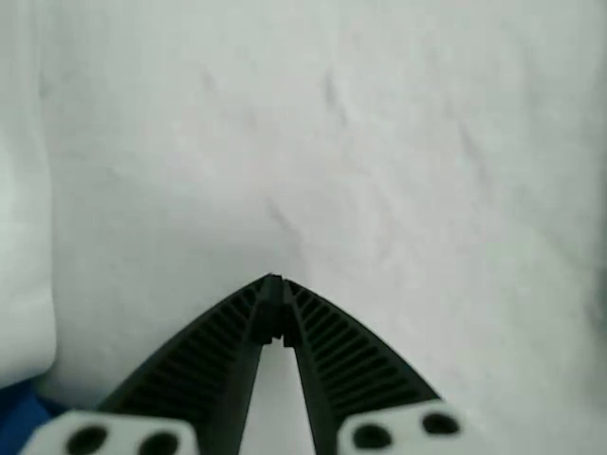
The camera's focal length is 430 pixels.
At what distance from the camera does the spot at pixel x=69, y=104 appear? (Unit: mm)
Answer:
144 millimetres from the camera.
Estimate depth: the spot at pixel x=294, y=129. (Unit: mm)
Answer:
The spot at pixel x=294, y=129 sits about 139 millimetres away.
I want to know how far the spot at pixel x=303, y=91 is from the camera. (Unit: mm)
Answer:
Roughly 138 millimetres.
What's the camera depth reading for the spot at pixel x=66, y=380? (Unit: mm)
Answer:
Close to 152 millimetres.
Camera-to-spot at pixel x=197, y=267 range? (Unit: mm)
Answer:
I'd estimate 144 millimetres.
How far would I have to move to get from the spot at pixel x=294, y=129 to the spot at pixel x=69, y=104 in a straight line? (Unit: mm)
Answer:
Just about 75 millimetres.
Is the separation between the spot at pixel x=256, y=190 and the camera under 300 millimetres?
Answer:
Yes.
